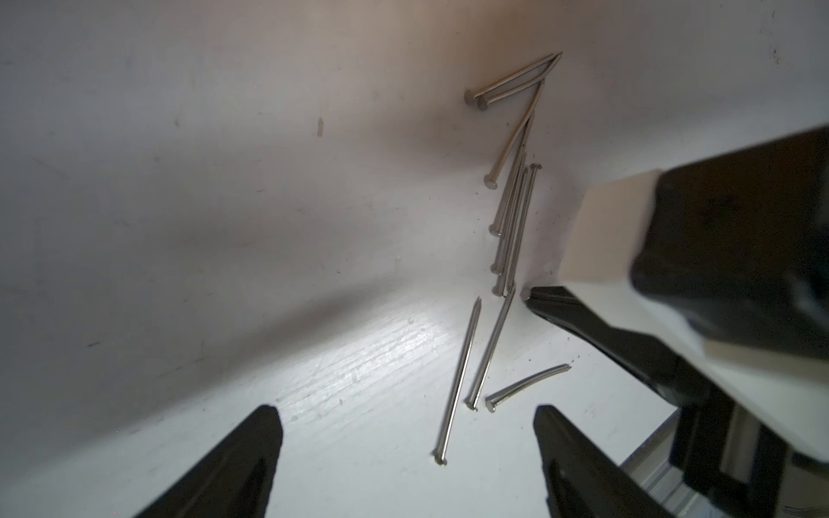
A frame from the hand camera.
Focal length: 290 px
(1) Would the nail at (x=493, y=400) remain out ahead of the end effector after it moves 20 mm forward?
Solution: yes
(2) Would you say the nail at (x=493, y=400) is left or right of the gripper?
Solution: right
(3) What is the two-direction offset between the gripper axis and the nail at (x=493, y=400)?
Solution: right: 51 mm, then down: 67 mm
